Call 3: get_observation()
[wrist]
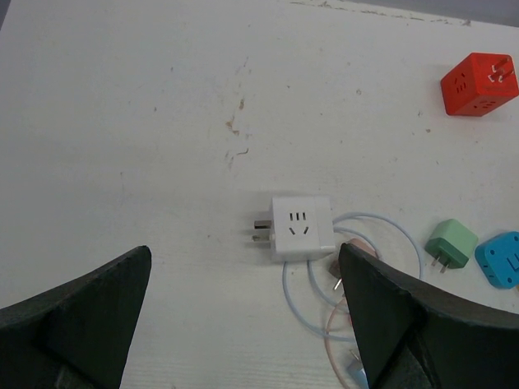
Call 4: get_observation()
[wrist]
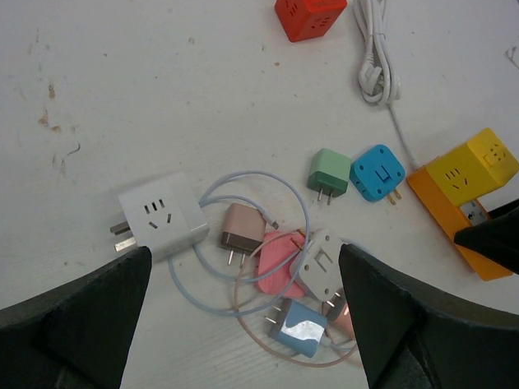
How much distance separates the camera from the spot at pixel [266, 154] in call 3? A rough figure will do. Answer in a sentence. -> The spot at pixel [266, 154] in call 3 sits 39 cm from the camera.
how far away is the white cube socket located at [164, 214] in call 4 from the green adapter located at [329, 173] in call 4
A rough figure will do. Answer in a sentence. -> Taking depth into account, the green adapter located at [329, 173] in call 4 and the white cube socket located at [164, 214] in call 4 are 19 cm apart.
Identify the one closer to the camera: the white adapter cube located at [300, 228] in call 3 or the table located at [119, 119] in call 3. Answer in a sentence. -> Of the white adapter cube located at [300, 228] in call 3 and the table located at [119, 119] in call 3, nearest the camera position is the white adapter cube.
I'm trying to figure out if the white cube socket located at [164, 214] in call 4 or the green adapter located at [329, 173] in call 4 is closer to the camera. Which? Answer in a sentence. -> Depth-wise, of the white cube socket located at [164, 214] in call 4 and the green adapter located at [329, 173] in call 4, the nearer is the white cube socket.
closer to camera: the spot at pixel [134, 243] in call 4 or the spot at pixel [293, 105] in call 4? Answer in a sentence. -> From the camera's viewpoint, the closer of the spot at pixel [134, 243] in call 4 and the spot at pixel [293, 105] in call 4 is the spot at pixel [134, 243] in call 4.
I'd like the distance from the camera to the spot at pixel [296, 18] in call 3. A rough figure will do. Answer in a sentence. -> The spot at pixel [296, 18] in call 3 appears at a camera distance of 46 cm.
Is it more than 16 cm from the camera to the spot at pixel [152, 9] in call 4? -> yes
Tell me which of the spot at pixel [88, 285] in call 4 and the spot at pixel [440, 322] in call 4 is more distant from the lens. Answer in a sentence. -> For the spot at pixel [88, 285] in call 4 versus the spot at pixel [440, 322] in call 4, the deeper object is the spot at pixel [88, 285] in call 4.
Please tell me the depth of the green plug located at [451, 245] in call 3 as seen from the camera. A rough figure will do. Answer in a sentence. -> The z-distance from the camera to the green plug located at [451, 245] in call 3 is 36 cm.
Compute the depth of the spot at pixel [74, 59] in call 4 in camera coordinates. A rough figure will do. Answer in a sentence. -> Measured from the camera, the spot at pixel [74, 59] in call 4 is 34 cm away.
